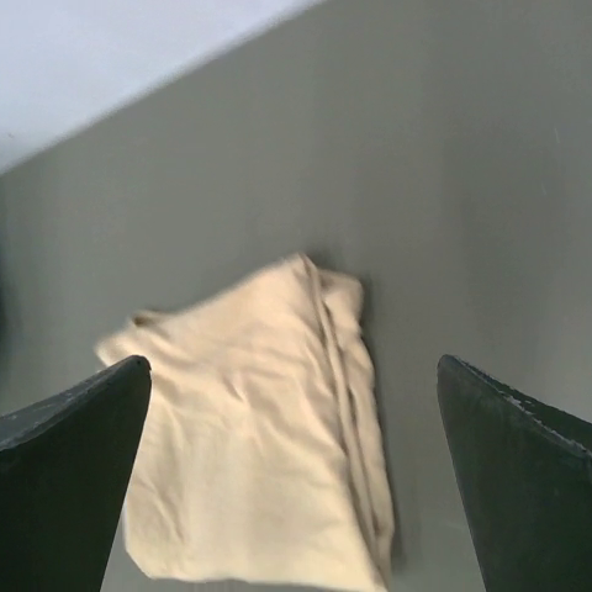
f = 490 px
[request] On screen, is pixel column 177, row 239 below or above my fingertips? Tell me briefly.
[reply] Pixel column 177, row 239 appears above the fingertips in the camera image.
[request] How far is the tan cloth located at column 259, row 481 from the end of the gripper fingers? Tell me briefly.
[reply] 8.0 inches from the fingertips.
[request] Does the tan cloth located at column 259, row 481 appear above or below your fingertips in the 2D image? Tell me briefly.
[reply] In the 2D image, the tan cloth located at column 259, row 481 is below the fingertips.
